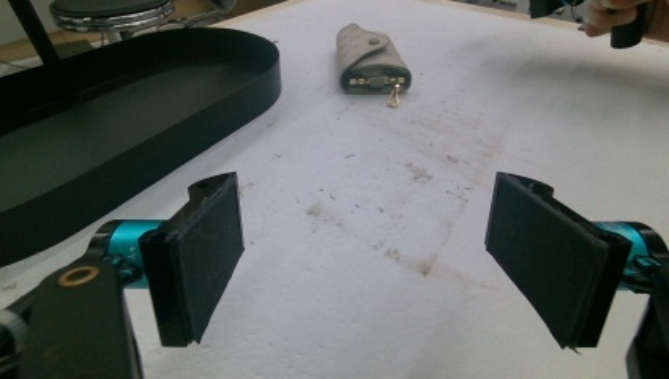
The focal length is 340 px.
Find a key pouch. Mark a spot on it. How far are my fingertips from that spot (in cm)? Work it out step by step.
Where the fingertips would meet: at (365, 209), depth ≈ 11.2 cm
Key pouch: at (373, 67), depth ≈ 29.3 cm
Forward = object depth - fingertip depth = 29.3 - 11.2 = 18.1 cm
Right of the fingertips ≈ 2.4 cm
Down from the fingertips ≈ -11.1 cm
Distance = √(forward² + right² + down²) = √(18.1² + 2.4² + (-11.1)²) = 21.4 cm
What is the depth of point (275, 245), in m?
0.176
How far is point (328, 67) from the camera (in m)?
0.352
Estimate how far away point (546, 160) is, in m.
0.240
